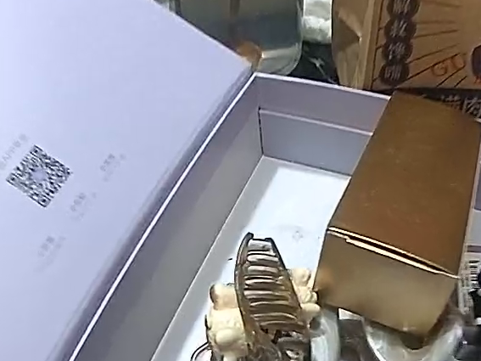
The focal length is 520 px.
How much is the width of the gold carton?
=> About 43 mm.
